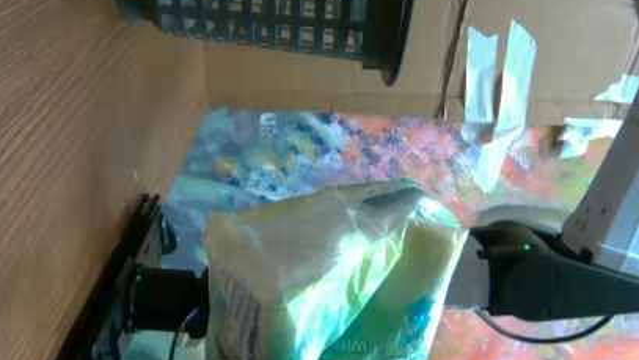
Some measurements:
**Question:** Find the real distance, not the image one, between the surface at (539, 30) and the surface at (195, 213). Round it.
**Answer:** Approx. 75 cm.

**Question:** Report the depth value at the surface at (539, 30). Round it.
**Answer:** Approx. 93 cm.

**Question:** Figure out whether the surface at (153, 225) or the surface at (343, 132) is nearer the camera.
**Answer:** The surface at (153, 225).

